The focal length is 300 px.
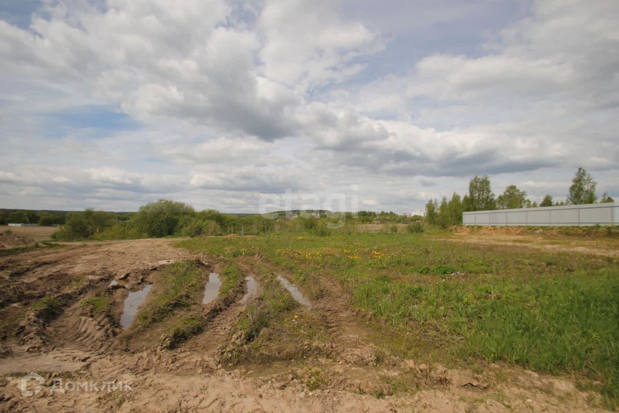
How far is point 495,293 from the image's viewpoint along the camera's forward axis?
734 cm

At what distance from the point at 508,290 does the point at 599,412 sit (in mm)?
4143

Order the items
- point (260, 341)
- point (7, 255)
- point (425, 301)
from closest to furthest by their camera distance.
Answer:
point (260, 341)
point (425, 301)
point (7, 255)

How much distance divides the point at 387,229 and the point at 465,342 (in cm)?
4403

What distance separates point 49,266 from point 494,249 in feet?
83.5

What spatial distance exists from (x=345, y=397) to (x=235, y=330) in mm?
2947

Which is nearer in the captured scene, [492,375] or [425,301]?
[492,375]

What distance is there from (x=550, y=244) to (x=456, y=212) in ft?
115

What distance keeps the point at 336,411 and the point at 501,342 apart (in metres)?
3.16

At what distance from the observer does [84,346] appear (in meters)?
5.73

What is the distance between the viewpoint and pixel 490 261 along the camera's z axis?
13.5 metres

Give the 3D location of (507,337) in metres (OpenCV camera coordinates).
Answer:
(3.35, 2.21, 5.14)

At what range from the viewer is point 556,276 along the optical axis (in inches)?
377

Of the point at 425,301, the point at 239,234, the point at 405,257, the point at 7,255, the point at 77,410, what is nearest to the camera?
the point at 77,410

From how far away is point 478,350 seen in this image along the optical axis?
5.04 m

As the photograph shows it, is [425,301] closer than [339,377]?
No

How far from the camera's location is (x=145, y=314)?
7.23m

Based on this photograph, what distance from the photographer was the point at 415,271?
11.7 metres

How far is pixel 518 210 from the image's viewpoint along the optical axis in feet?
137

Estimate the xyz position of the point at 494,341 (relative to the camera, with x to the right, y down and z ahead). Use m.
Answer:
(3.10, 2.26, 5.09)

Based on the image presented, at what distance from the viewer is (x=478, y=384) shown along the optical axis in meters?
4.17

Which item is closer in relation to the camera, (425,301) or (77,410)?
(77,410)

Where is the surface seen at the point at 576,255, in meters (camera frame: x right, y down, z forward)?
(13.67, 2.53, 15.55)
